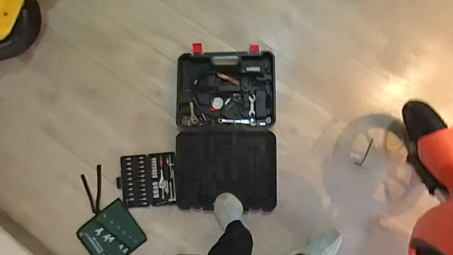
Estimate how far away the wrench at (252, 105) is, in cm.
118.7
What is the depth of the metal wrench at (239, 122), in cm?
118.7
